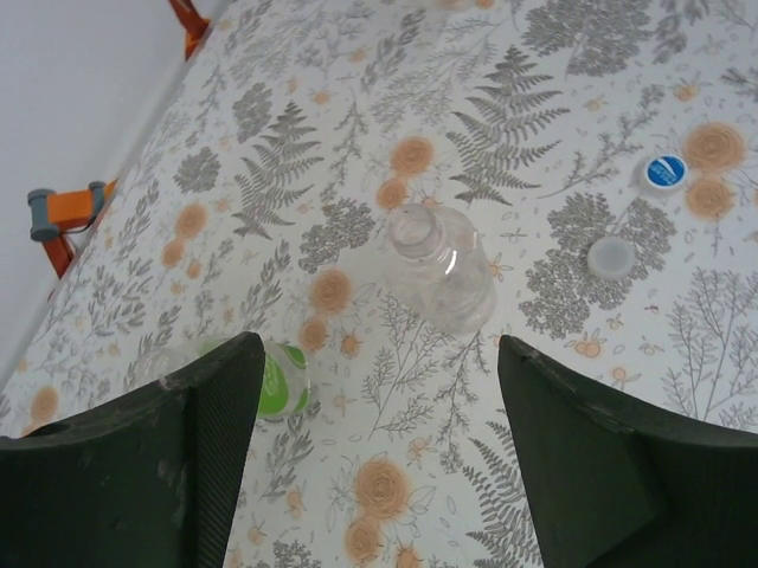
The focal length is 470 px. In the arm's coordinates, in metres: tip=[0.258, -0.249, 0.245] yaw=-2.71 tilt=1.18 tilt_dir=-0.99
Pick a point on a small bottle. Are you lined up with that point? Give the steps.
Small bottle: at (438, 275)
Where the gripper would land if it went straight down: (486, 388)
Offset right in the picture ≈ -0.004 m
Offset up in the picture ≈ 0.054 m
Picture right, in the arm's axes = (cos(yaw), sin(yaw)) = (cos(-2.71), sin(-2.71)) = (-0.908, -0.418)
Picture up, in the arm's axes = (-sin(yaw), cos(yaw)) = (0.418, -0.908)
Move = offset right × picture right + offset up × picture up = -0.004 × (-0.908, -0.418) + 0.054 × (0.418, -0.908) = (0.026, -0.047) m
New position = tip + move = (0.258, -0.249) + (0.026, -0.047) = (0.284, -0.296) m
Distance to move = √(0.026² + (-0.047)²) = 0.054 m
Lined up (within 0.02 m)? 0.054 ≥ 0.02, so no
